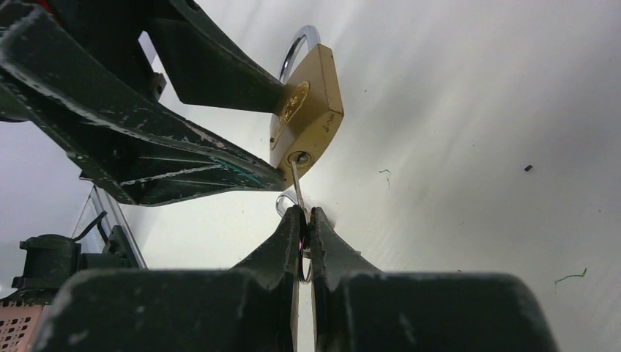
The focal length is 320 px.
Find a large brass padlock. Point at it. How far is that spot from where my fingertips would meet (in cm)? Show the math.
Where the fingertips would meet: pixel (305, 213), depth ≈ 15.0 cm
Large brass padlock: pixel (307, 117), depth ≈ 14.7 cm
Ahead = object depth - fingertip depth = 14.7 - 15.0 = -0.3 cm
Right of the fingertips ≈ 0.1 cm
Down from the fingertips ≈ -4.4 cm
Distance = sqrt(ahead^2 + right^2 + down^2) = sqrt((-0.3)^2 + 0.1^2 + (-4.4)^2) = 4.4 cm
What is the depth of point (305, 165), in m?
0.163
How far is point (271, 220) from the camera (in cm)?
33.6
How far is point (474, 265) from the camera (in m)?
0.207
